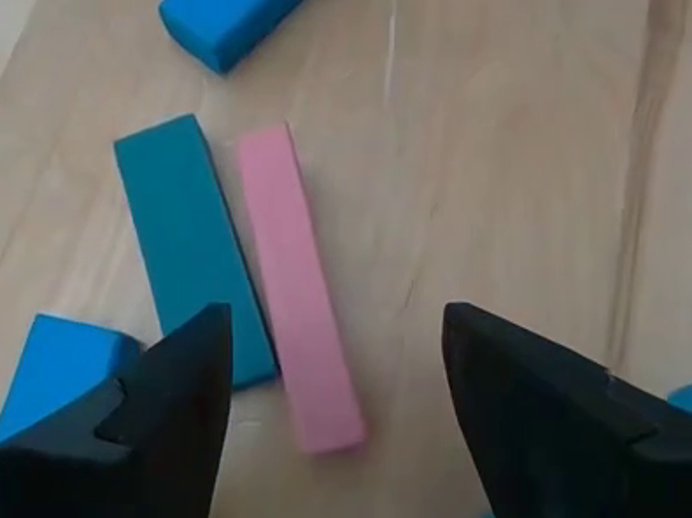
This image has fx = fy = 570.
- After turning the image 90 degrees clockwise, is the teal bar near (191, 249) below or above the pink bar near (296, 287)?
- Above
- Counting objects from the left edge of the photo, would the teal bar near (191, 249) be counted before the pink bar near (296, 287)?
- Yes
